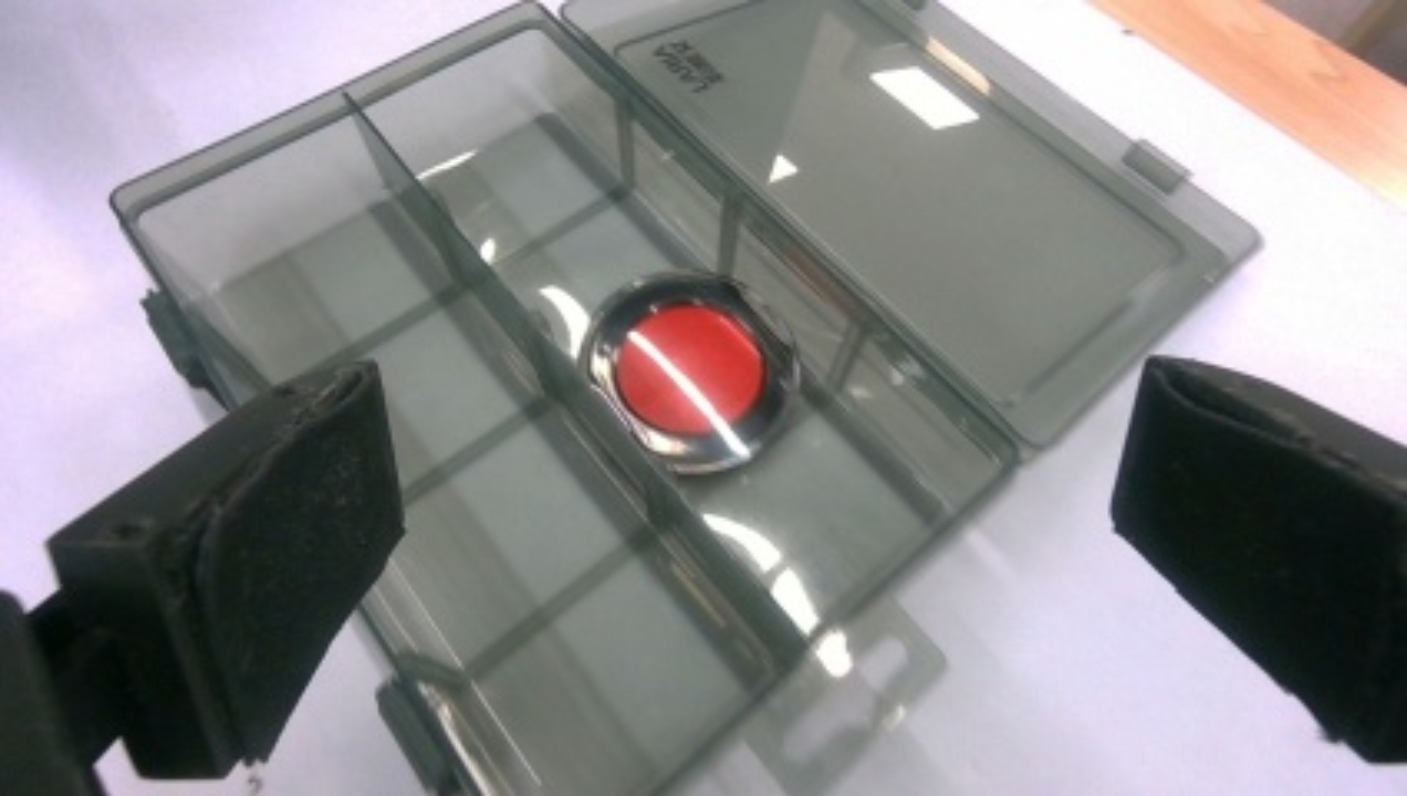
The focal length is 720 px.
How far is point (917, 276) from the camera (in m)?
0.23
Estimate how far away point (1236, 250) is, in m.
0.23
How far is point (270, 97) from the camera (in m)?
0.26
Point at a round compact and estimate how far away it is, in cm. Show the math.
Pixel: (691, 363)
Endpoints: (621, 292), (764, 435)
Span in the image = √((764 − 621)² + (435 − 292)²) = 202 px
True span ≈ 5.9 cm
Depth = focal length × true span ÷ span in the image = 720 × 5.9 ÷ 202 = 21.0 cm
